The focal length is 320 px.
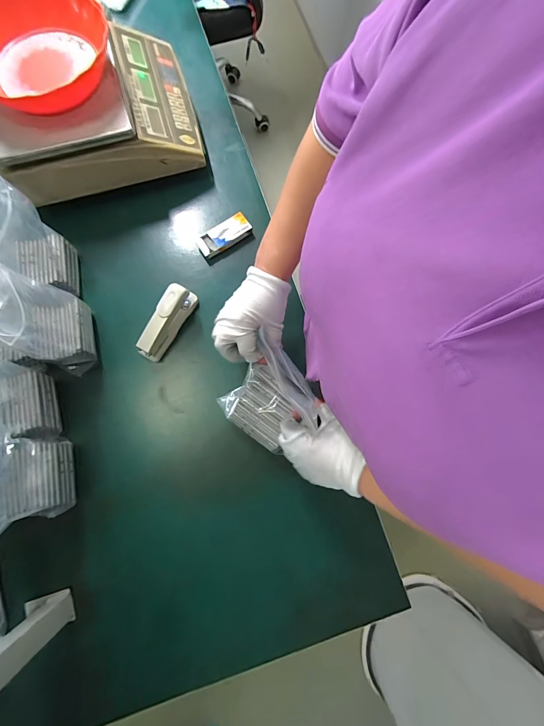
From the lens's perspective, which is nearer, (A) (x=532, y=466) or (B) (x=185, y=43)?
(A) (x=532, y=466)

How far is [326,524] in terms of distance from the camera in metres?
0.495

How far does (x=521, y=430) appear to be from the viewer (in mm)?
163

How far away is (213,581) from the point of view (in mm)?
454

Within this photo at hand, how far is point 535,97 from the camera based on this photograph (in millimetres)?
140

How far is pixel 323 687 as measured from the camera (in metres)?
1.146

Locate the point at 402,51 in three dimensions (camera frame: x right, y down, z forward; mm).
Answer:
(73, -173, 179)

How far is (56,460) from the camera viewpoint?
0.428 meters

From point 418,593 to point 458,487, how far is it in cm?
107.8

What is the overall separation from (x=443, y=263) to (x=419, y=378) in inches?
2.64

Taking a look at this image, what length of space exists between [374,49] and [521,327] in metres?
0.208

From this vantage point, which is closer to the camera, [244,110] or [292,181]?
[292,181]

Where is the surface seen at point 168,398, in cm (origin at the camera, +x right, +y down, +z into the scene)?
(-16.0, 5.4, 49.8)

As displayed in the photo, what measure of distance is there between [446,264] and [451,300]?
0.062ft

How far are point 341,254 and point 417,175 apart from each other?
0.061 m

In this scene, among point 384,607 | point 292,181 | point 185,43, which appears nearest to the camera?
point 292,181

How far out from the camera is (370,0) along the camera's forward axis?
1411 mm

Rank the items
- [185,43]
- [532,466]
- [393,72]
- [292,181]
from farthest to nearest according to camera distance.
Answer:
[185,43] → [292,181] → [393,72] → [532,466]

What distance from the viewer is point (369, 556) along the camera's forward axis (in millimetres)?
466

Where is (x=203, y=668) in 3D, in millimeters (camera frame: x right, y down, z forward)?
(-87, 385, 407)

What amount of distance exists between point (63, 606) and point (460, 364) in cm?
52.3

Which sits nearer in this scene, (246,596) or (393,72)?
(393,72)

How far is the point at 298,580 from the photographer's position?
45.7 centimetres
